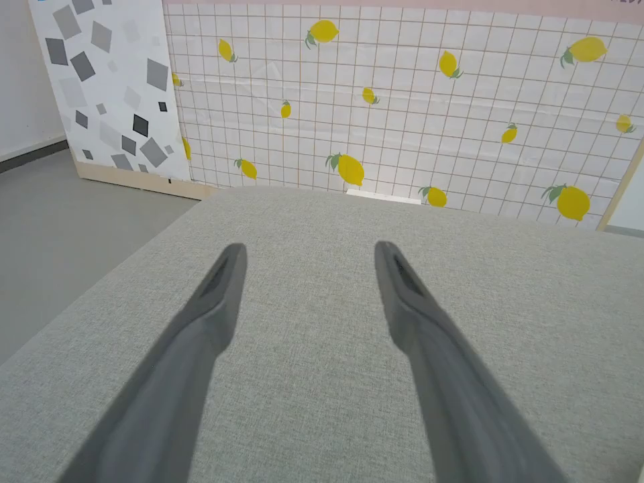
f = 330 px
depth to the lemon-print panel at [407, 100] ... 84.8 cm
the spot at pixel [446, 461] camera distance ... 6.0 cm
3D dist the spot at pixel [141, 212] to the lemon-print panel at [407, 100] ... 93.5 cm
estimated 3D distance, the spot at pixel [446, 461] to the spot at pixel [239, 164] ... 109.1 cm
